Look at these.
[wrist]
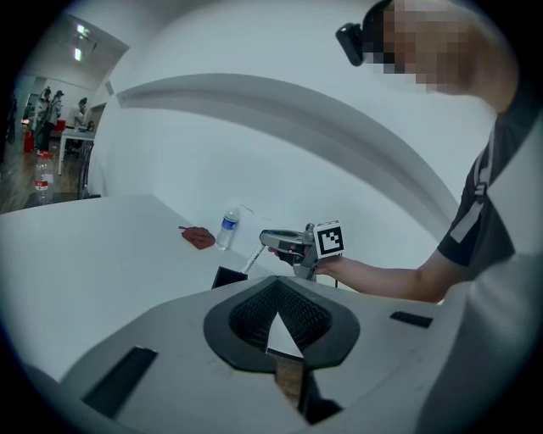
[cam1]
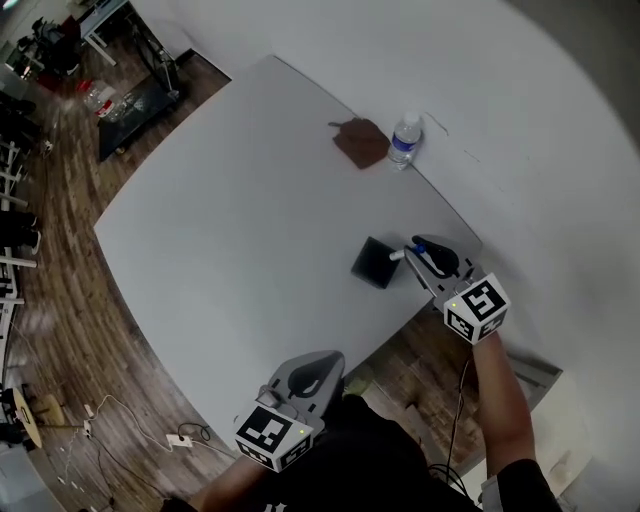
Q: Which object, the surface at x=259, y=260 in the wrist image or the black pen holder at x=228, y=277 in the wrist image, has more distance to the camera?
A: The surface at x=259, y=260 in the wrist image
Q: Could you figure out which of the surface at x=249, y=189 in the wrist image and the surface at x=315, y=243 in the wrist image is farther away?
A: The surface at x=249, y=189 in the wrist image
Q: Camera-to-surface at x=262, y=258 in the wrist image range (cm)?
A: About 58.7 centimetres
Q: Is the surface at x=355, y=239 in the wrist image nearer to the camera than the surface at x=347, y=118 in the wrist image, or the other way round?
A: The surface at x=347, y=118 in the wrist image
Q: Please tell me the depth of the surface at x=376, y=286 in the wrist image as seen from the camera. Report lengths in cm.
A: About 24.5 centimetres
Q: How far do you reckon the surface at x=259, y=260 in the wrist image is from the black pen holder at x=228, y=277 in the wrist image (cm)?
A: About 28.1 centimetres
